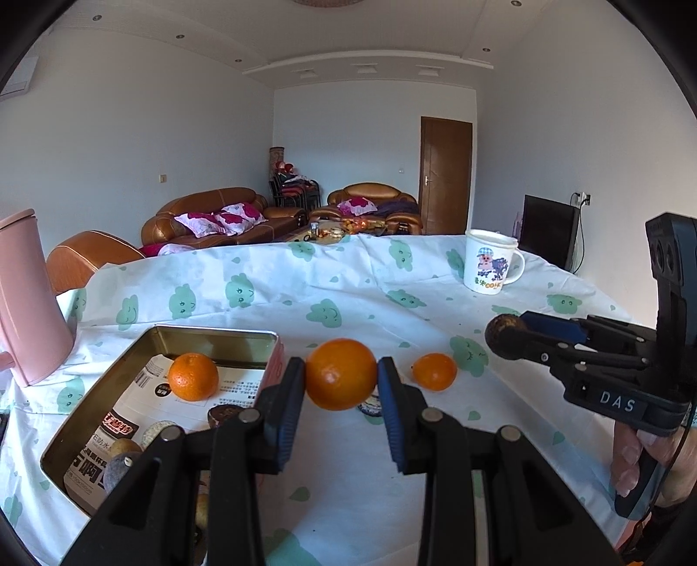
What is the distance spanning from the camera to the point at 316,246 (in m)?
0.437

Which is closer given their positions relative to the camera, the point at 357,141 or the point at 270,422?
the point at 270,422

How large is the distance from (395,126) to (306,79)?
68.06 inches

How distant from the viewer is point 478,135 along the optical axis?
331.9 centimetres

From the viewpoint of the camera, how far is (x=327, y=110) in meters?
3.711

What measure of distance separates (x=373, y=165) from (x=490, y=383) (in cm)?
439.2

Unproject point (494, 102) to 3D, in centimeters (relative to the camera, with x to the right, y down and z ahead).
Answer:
(208.0, -264.2, 242.2)

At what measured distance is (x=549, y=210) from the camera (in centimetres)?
132.4

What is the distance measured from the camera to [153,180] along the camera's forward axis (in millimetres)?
2049

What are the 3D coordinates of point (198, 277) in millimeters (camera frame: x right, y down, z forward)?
(-221, -32, 370)

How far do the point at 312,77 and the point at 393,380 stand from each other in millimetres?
4871

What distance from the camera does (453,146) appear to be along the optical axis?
140.25 inches

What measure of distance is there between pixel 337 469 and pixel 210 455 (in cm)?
12.1

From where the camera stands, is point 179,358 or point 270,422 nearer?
point 270,422

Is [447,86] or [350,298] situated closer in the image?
[350,298]

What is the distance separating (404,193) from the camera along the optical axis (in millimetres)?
3725

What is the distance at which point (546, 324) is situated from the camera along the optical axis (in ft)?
0.511

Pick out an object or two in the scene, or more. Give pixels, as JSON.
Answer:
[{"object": "pink tin box", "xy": [104, 392]}]
